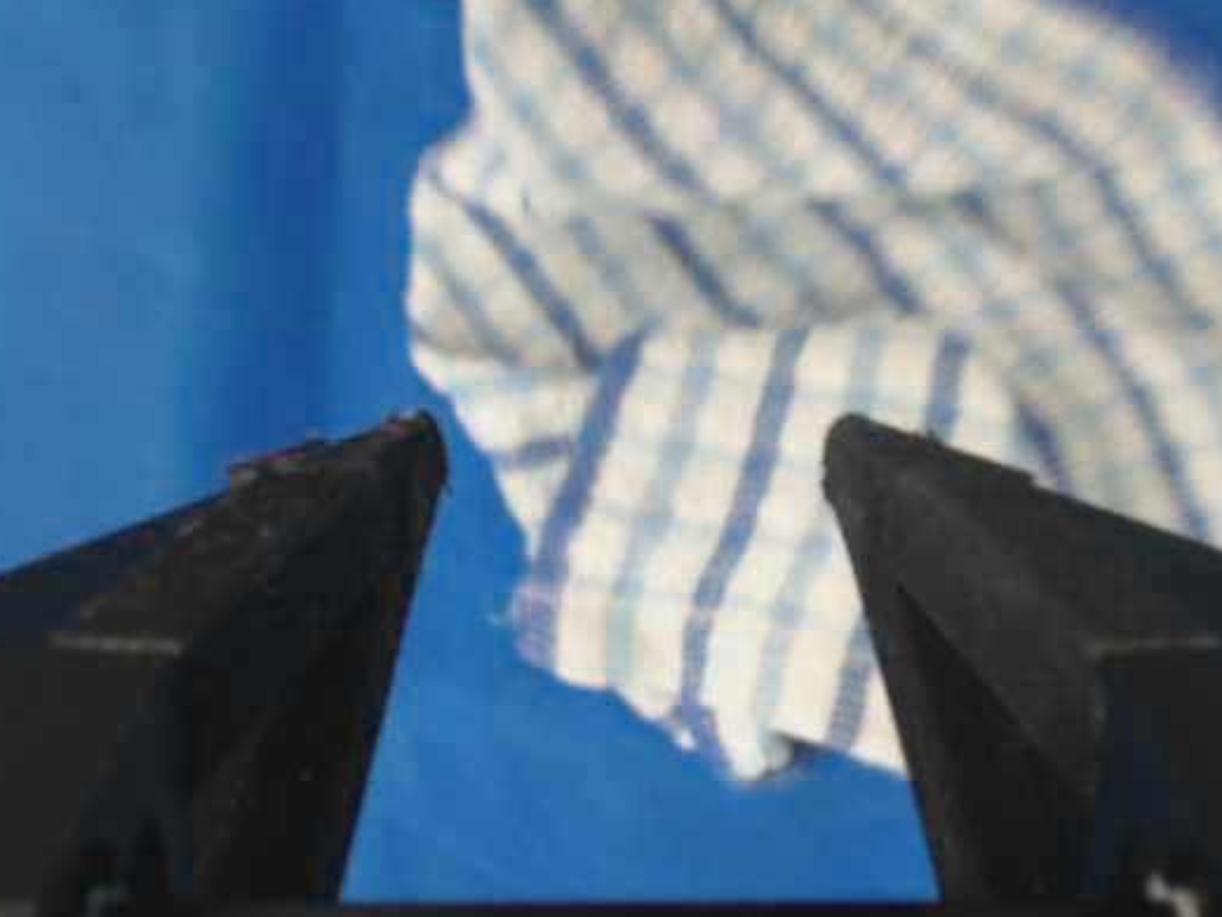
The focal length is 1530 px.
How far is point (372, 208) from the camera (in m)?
0.306
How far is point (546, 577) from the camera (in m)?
0.272
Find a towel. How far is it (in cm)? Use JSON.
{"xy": [814, 149], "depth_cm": 29.3}
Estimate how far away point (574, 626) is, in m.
0.269
